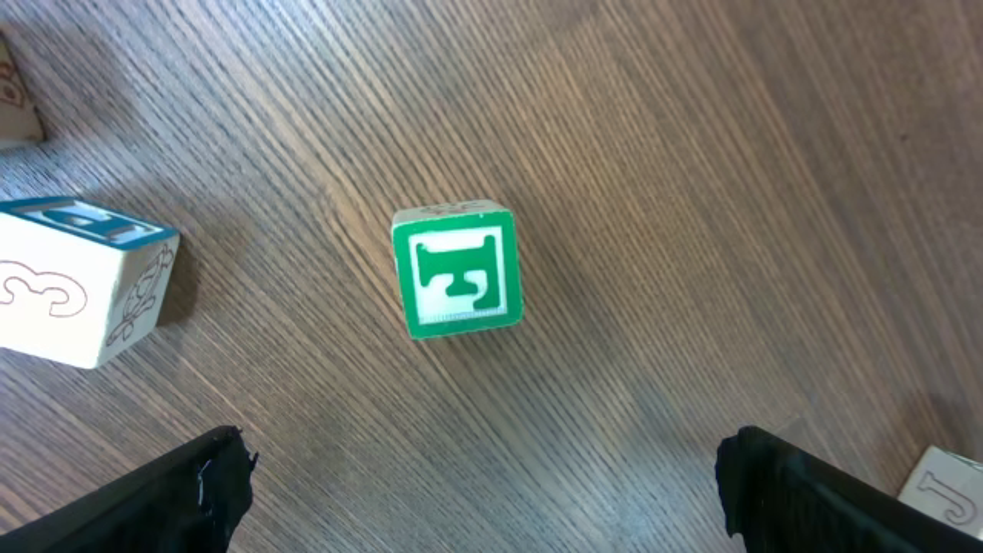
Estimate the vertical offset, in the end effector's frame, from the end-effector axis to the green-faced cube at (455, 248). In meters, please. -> up by 0.026
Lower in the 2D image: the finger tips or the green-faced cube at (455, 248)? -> The finger tips
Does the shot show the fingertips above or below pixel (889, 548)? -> Above
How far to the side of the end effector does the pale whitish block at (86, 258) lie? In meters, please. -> left by 0.089
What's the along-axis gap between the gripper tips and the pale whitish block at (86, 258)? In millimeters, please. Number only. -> 29
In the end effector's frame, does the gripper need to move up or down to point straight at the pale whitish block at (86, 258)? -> up
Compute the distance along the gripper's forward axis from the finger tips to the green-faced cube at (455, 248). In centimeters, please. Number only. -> 4.1
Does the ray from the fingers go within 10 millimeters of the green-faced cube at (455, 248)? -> No
